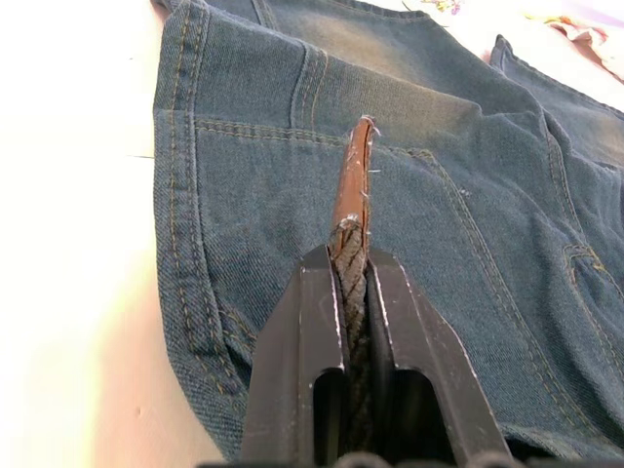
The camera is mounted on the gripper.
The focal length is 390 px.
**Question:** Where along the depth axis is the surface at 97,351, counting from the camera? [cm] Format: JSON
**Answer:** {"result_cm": 12.1}

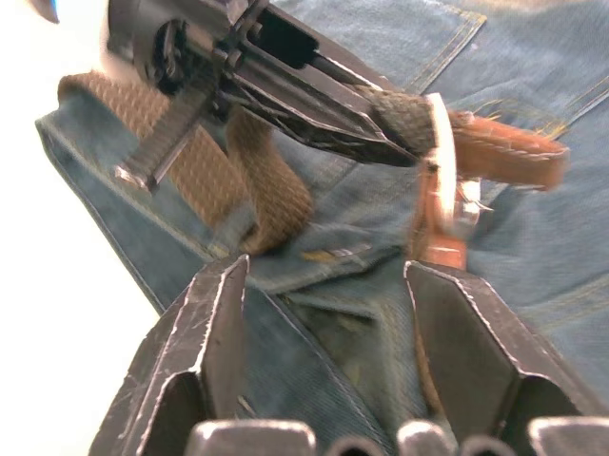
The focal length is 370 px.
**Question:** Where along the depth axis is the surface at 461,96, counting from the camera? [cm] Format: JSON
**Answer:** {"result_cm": 22.4}

